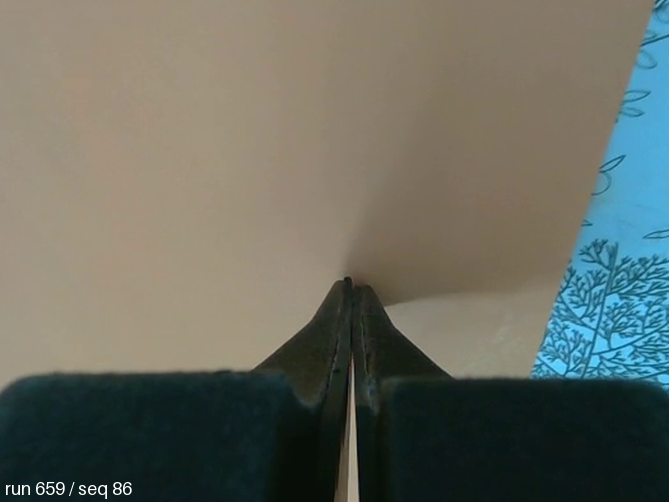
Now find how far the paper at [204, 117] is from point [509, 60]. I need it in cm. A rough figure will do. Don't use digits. eight centimetres
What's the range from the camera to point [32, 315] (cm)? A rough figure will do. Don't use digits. twenty-two centimetres
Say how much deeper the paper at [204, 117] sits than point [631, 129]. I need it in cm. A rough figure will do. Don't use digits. four centimetres
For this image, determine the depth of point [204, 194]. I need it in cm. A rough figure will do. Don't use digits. fifteen centimetres
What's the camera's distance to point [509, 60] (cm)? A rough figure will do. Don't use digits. eleven centimetres
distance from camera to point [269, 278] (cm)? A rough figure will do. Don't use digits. sixteen centimetres
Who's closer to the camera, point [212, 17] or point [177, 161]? point [212, 17]
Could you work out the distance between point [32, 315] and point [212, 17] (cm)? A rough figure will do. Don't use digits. sixteen centimetres
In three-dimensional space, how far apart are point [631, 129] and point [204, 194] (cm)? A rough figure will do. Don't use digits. twelve centimetres
